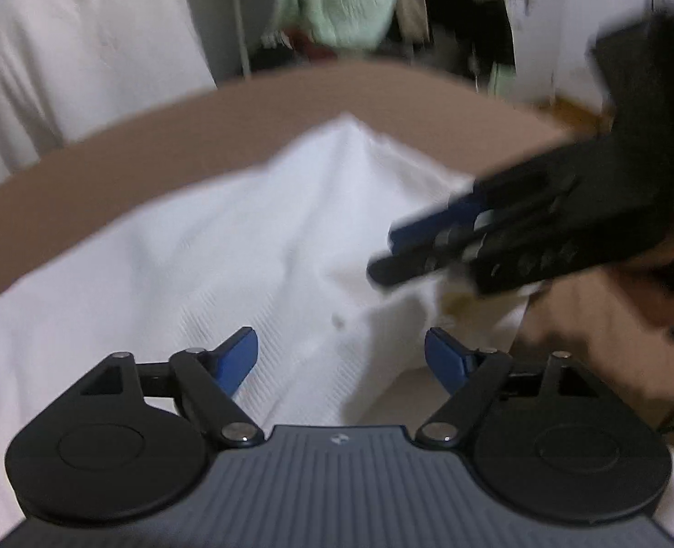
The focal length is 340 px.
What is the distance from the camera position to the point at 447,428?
64mm

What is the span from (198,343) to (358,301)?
105mm

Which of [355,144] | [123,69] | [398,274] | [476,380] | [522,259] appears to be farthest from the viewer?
[123,69]

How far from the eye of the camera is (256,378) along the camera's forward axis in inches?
7.23

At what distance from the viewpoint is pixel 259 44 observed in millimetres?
893

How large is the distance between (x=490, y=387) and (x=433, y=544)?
0.168 feet

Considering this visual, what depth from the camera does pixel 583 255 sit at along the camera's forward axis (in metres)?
0.10

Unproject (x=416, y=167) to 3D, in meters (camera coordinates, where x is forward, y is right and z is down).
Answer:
(0.340, 0.084, -0.111)

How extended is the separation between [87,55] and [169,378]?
96.8 cm

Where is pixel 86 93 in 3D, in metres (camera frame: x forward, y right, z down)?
(0.616, -0.656, -0.466)

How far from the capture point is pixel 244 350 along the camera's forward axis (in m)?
0.13

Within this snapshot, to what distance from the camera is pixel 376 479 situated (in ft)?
0.16

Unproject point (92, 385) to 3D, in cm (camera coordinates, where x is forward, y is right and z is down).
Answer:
(7.4, -6.8, 3.1)

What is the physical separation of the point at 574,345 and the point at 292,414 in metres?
0.20

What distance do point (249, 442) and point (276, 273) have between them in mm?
182

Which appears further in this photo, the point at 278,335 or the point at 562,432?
the point at 278,335

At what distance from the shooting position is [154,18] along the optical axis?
622mm

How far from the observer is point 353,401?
0.592 feet

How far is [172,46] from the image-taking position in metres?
0.69

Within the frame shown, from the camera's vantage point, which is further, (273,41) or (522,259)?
(273,41)

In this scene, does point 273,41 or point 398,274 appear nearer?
point 398,274

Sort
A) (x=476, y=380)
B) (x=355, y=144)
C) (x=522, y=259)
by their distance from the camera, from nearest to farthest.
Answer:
(x=476, y=380) < (x=522, y=259) < (x=355, y=144)

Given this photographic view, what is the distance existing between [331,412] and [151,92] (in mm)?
939
